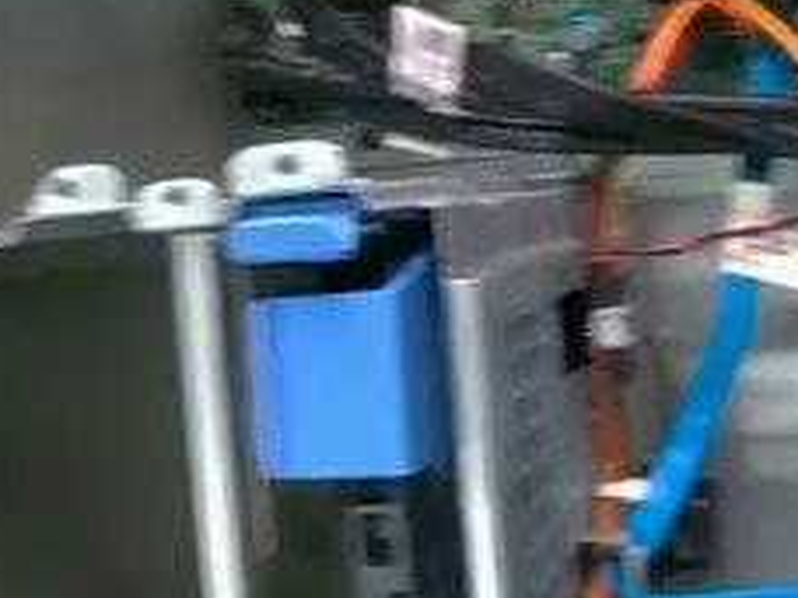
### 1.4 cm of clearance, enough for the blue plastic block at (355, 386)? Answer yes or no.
No

